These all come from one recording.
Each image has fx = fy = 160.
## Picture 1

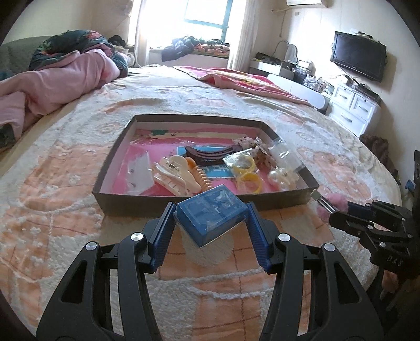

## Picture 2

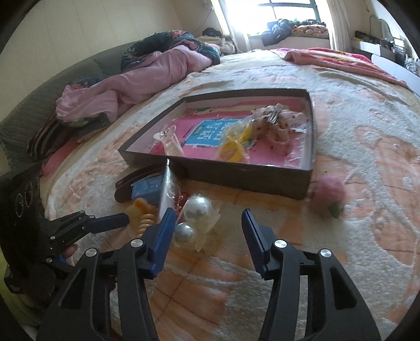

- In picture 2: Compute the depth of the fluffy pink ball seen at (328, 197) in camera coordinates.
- 10.2cm
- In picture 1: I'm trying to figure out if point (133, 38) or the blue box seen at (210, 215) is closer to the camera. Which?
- the blue box seen at (210, 215)
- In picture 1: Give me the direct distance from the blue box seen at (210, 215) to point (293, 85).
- 227.2cm
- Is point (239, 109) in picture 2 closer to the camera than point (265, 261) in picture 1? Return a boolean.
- false
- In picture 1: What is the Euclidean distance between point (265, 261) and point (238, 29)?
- 316.5cm
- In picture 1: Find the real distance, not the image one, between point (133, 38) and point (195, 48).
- 106.5cm
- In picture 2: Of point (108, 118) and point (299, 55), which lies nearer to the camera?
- point (299, 55)
